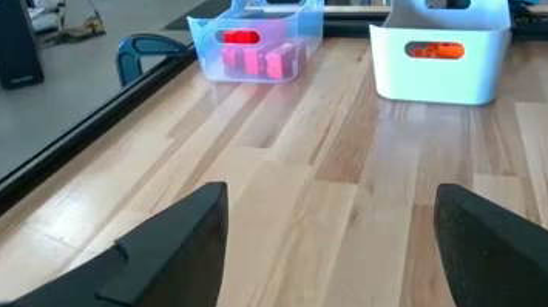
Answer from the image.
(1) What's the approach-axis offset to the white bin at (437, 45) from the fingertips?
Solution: 39.7 centimeters
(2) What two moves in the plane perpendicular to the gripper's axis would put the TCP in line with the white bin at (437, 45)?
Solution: 13.0 centimeters to the right, 4.3 centimeters down
